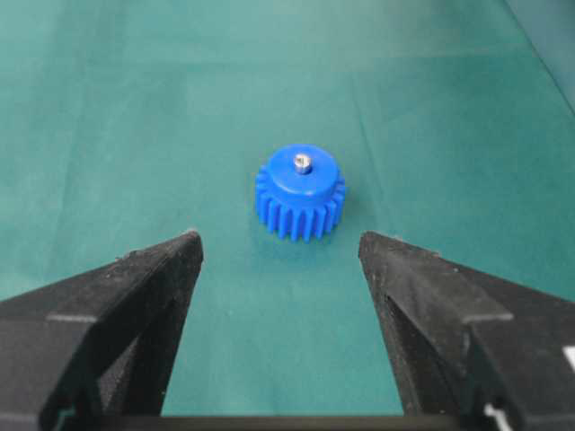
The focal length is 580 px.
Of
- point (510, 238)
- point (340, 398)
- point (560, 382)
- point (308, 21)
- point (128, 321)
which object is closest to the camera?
point (560, 382)

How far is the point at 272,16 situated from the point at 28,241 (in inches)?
13.53

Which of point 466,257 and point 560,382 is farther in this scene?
point 466,257

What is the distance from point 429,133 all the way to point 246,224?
0.190 metres

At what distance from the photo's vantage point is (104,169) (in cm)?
44.9

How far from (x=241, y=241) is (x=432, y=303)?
31.8cm

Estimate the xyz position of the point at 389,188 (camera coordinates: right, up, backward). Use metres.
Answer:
(0.083, 0.029, -0.461)

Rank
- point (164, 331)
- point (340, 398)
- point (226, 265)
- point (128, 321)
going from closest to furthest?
point (128, 321), point (164, 331), point (340, 398), point (226, 265)

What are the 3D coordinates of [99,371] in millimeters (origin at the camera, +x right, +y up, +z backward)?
(-28, -22, -89)

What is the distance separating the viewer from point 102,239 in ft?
1.334

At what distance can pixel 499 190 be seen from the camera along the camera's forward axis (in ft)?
1.539

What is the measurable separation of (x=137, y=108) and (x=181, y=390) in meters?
0.256

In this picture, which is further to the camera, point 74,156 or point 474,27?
point 474,27

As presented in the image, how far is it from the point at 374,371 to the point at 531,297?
10.81 inches

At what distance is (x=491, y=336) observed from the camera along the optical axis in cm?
8.3

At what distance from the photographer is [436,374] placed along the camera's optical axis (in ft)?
0.393

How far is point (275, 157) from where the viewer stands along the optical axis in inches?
16.08

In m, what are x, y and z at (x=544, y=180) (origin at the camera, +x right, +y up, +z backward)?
(0.215, 0.037, -0.481)

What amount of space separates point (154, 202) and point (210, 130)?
8.9 cm

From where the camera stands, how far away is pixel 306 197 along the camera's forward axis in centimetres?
38.9

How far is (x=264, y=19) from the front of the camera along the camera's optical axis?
59.6 centimetres

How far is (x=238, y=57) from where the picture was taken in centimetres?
55.2

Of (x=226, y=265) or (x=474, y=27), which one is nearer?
(x=226, y=265)
